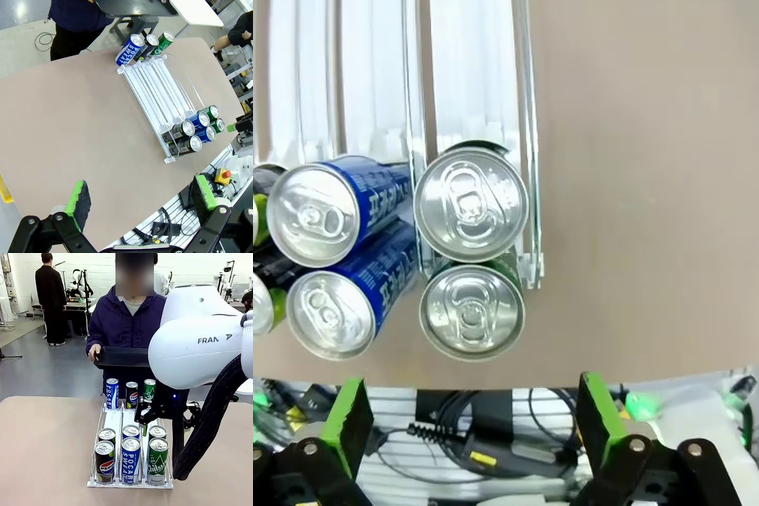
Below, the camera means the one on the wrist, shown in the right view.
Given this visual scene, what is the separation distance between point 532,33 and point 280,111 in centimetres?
22.2

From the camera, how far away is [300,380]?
0.359m

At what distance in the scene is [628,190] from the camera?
0.312 meters

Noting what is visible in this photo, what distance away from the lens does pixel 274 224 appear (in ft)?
0.554

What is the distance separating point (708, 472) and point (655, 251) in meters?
0.266

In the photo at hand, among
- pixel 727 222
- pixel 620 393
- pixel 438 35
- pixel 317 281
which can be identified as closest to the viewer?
pixel 317 281

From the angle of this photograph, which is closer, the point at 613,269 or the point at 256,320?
the point at 256,320

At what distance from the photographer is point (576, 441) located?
551 mm

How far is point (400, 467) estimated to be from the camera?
0.570m

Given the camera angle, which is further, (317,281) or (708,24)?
(708,24)

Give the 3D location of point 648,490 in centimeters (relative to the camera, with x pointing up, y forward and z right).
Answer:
(-6.7, 8.9, 4.2)

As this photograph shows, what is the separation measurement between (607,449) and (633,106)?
0.277 meters

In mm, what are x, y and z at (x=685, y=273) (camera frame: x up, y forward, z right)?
(-18, 333, 168)

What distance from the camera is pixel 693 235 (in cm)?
32.4

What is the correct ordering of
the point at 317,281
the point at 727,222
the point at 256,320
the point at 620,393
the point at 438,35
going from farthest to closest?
the point at 620,393
the point at 727,222
the point at 438,35
the point at 256,320
the point at 317,281

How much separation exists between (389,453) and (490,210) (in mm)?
558

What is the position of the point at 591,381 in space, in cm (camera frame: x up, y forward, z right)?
(-4.4, 12.6, 3.0)

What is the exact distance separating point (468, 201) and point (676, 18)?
0.270 metres

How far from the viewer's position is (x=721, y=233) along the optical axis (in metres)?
0.324

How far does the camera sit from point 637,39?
0.277 m

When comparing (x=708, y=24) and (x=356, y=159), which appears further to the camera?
(x=708, y=24)

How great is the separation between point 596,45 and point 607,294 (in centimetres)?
21.6

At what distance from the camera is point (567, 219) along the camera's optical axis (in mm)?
318
